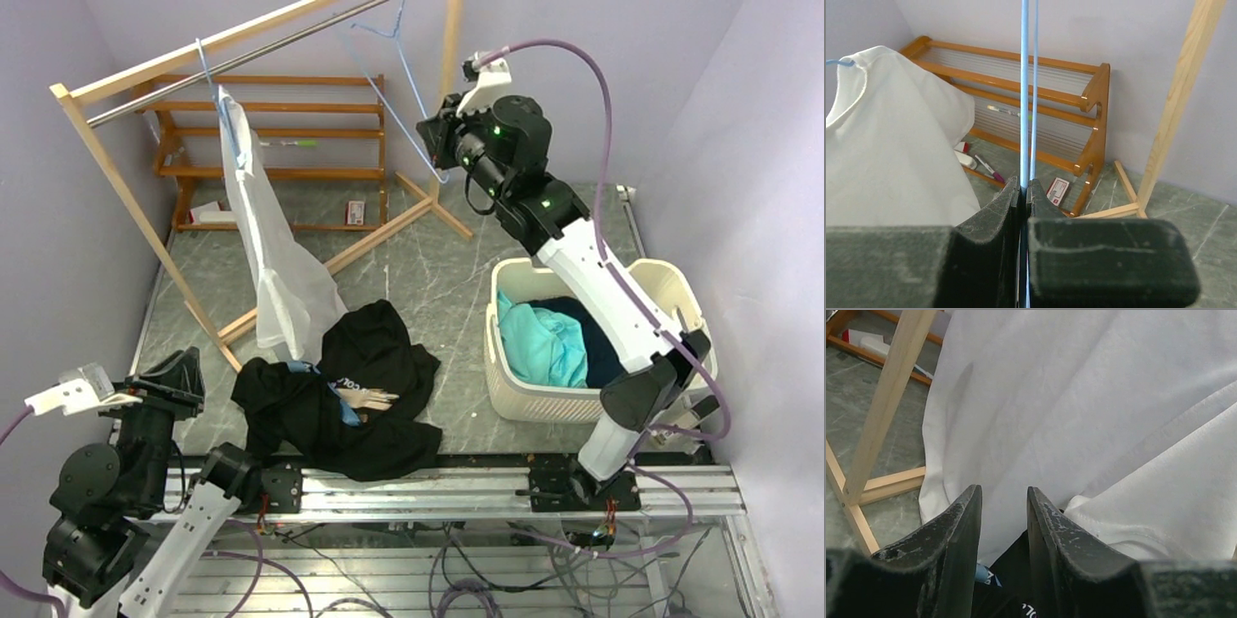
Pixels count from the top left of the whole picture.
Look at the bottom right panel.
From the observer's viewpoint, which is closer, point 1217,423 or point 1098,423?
point 1217,423

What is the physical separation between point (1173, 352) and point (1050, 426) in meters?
0.119

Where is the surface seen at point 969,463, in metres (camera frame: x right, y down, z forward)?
(-0.084, -0.001, 0.447)

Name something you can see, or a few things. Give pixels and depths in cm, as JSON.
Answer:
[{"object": "white t-shirt", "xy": [1101, 391], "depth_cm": 27.6}]

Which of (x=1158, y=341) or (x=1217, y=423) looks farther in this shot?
(x=1158, y=341)

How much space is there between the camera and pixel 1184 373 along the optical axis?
0.733ft

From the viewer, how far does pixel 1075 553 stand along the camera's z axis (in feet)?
0.260

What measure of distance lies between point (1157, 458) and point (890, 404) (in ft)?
0.750

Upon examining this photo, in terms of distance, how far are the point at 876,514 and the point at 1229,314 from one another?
1.430 ft

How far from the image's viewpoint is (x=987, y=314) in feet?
1.341

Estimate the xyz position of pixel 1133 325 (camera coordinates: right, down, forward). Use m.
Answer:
(0.079, -0.108, 0.260)

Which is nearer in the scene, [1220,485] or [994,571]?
[1220,485]

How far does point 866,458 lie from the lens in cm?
34.4

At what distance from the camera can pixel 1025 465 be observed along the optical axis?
33.4 cm

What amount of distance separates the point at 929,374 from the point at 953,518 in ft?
2.061

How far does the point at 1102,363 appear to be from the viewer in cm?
27.6

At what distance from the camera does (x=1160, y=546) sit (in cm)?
22.2

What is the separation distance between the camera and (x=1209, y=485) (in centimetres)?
20.2
